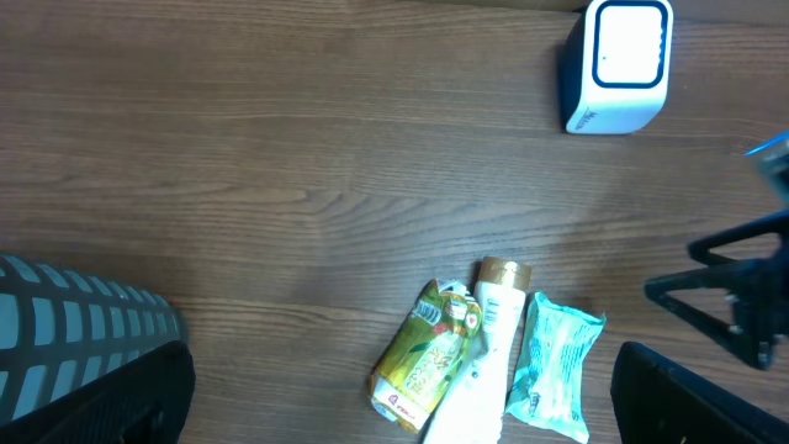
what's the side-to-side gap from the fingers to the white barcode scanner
right 0.218m
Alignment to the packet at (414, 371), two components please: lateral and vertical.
right 0.016m / down 0.206m
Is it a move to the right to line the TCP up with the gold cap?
yes
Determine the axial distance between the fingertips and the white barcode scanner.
0.362m
